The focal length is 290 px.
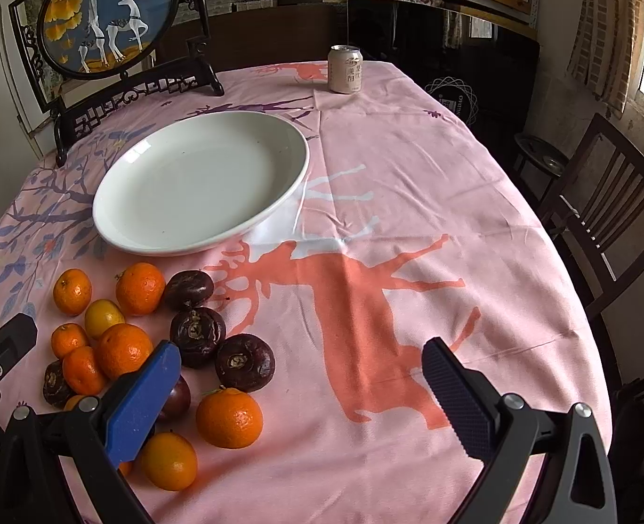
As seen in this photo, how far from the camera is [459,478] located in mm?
134

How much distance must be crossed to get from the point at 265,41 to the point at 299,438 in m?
1.29

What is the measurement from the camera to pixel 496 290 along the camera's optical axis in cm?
22.0

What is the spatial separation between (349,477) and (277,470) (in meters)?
0.04

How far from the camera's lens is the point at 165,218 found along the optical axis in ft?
0.88

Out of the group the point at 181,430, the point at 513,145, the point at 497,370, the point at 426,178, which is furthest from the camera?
the point at 513,145

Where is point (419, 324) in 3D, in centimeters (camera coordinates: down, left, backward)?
(4.7, -7.3, -20.6)

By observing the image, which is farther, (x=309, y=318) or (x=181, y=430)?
(x=309, y=318)

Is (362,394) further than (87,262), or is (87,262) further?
(87,262)

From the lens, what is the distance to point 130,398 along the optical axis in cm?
6.5

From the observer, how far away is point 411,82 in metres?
0.52

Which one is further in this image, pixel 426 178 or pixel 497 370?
pixel 426 178

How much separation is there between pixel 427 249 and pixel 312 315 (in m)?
0.12

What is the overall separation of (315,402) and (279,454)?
0.140 ft

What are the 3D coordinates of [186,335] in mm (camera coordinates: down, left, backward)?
(52, 94, -182)

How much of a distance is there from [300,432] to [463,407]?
0.12 m

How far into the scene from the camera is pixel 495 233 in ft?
0.85

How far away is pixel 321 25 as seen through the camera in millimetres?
888

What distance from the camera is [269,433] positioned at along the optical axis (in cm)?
16.0

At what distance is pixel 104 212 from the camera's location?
0.814 ft

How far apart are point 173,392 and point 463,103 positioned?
1.43 metres

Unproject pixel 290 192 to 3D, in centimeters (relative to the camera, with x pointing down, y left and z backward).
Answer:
(-6.1, 2.8, -24.9)

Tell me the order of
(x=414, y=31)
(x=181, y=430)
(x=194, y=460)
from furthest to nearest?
1. (x=414, y=31)
2. (x=181, y=430)
3. (x=194, y=460)
